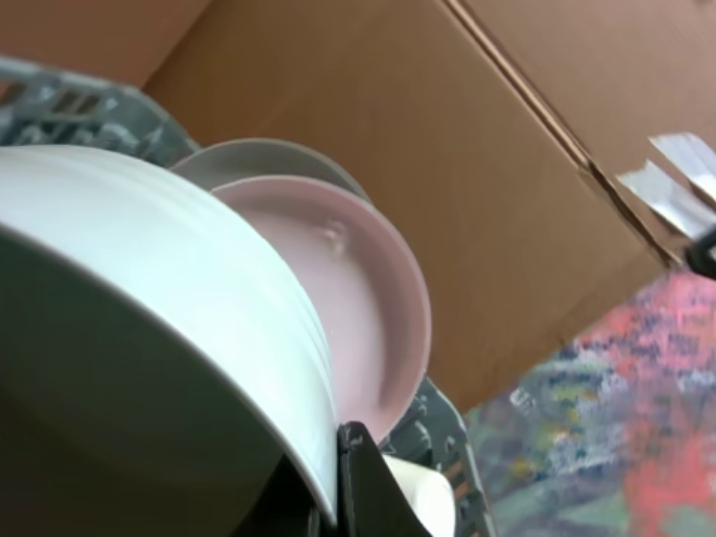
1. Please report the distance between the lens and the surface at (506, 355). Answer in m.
0.844 metres
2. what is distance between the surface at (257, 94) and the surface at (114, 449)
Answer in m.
0.703 metres
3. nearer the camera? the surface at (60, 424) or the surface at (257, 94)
the surface at (60, 424)
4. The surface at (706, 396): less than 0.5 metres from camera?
no
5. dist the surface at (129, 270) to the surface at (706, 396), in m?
1.036 metres
